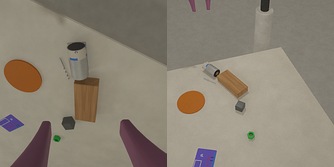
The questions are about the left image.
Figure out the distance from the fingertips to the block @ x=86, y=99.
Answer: 23.7 centimetres
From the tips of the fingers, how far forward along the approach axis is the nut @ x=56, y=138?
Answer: 32.0 centimetres
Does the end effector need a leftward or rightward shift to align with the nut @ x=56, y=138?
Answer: left
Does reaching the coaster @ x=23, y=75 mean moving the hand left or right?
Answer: left
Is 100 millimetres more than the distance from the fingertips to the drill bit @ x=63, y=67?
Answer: no
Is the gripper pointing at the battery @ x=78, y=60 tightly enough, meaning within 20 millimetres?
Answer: yes
